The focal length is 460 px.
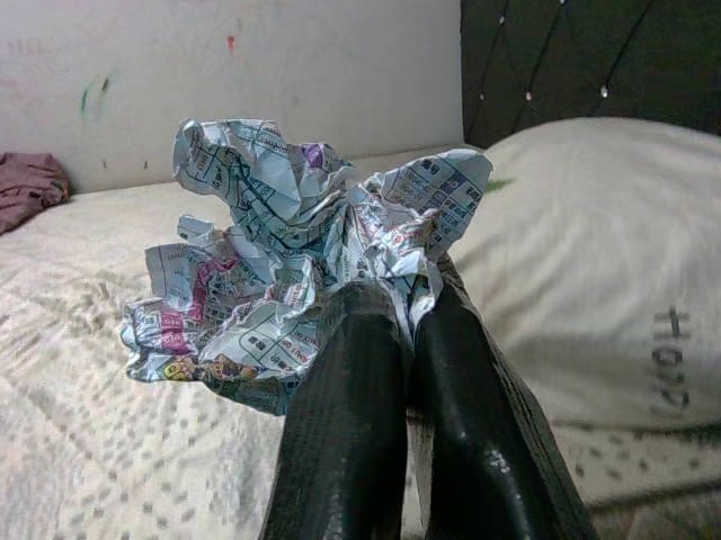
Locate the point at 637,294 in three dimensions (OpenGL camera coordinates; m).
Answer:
(0.169, -0.016, -0.280)

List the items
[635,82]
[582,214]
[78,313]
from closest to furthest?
1. [582,214]
2. [78,313]
3. [635,82]

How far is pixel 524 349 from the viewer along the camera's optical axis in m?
0.31

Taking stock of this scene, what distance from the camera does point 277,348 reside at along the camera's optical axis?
0.362ft

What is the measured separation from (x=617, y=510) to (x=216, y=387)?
0.27 meters

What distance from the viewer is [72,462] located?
343 mm

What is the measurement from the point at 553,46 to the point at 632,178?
2.433 ft

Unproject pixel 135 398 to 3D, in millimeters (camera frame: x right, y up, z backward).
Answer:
(-199, -116, -408)

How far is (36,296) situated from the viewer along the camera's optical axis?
0.67 meters

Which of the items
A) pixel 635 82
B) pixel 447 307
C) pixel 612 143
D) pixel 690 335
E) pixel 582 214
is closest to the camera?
pixel 447 307

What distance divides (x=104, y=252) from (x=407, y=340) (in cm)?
87.6

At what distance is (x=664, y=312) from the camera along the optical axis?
0.27 m

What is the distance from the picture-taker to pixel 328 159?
0.425 feet

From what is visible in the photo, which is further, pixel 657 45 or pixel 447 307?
pixel 657 45

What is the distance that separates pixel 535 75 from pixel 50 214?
1.23 m

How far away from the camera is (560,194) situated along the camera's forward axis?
0.35 metres

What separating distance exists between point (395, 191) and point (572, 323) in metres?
0.23

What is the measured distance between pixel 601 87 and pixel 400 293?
0.91 m

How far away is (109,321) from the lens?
0.57 meters

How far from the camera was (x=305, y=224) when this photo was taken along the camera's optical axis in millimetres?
126

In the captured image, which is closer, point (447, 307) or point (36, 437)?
point (447, 307)

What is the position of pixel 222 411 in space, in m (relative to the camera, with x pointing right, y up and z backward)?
(-0.113, -0.118, -0.377)

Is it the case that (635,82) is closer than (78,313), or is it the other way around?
(78,313)
